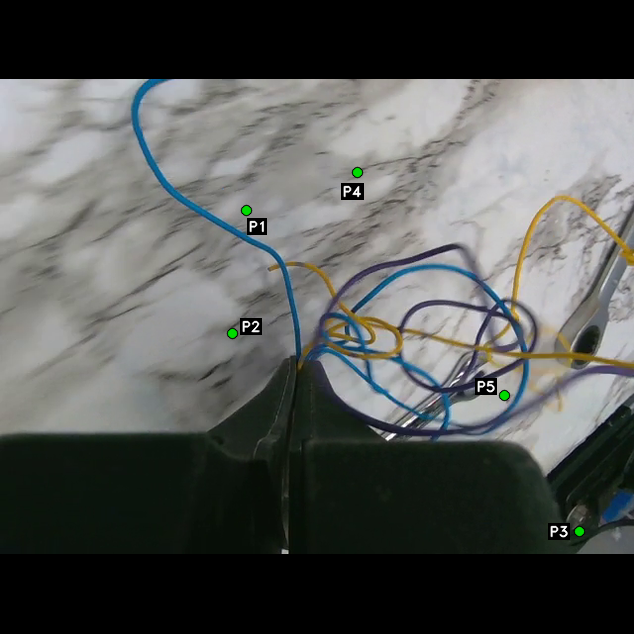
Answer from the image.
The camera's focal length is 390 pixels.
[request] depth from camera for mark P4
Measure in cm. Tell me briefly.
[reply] Close to 15.3cm.
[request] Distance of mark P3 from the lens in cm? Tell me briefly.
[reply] About 35.6cm.
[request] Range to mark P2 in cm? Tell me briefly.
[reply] Looks like 14.8cm.
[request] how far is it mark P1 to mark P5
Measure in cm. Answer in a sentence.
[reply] That's roughly 20.2cm.
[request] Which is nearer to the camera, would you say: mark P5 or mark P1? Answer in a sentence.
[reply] Mark P1 sits closer.
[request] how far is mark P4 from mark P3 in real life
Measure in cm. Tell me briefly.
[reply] 39.6cm or so.
